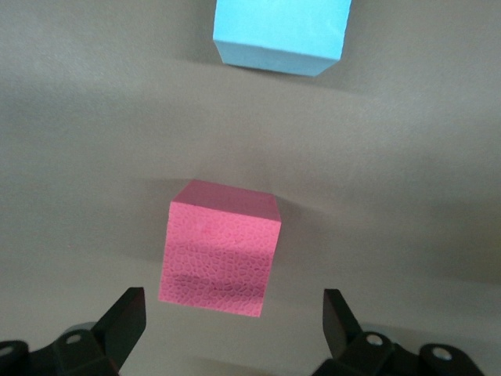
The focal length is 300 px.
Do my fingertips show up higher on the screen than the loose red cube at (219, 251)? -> no
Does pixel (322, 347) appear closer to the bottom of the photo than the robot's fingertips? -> yes
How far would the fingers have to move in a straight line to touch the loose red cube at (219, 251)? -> 0.031 metres
